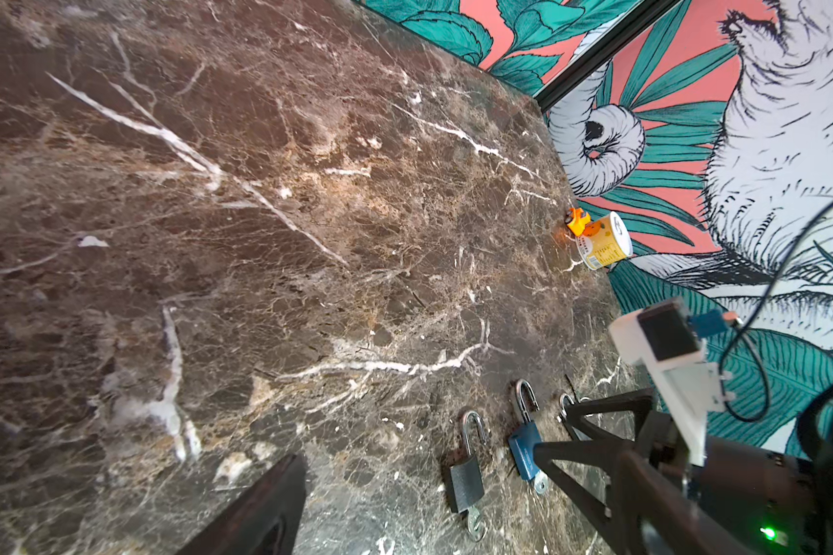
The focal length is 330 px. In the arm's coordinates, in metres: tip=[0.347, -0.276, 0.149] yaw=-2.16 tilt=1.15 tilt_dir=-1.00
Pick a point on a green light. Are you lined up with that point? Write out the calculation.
Green light: at (768, 533)
Where the gripper would land if lowered vertically: (288, 481)
Gap right in the picture ≈ 0.199 m
Gap up in the picture ≈ -0.024 m
Picture right, in the arm's axes = (cos(yaw), sin(yaw)) = (cos(-2.16), sin(-2.16)) = (-0.556, -0.831)
Picture up, in the arm's axes = (-sin(yaw), cos(yaw)) = (0.831, -0.556)
Move = gap right * picture right + gap up * picture up = 0.199 * (-0.556, -0.831) + (-0.024) * (0.831, -0.556) = (-0.131, -0.152) m
Target = tip + move = (0.347, -0.276) + (-0.131, -0.152) = (0.216, -0.428) m
Distance to move = sqrt((-0.131)^2 + (-0.152)^2) = 0.201 m
Lined up (within 0.02 m)? 0.201 >= 0.02, so no
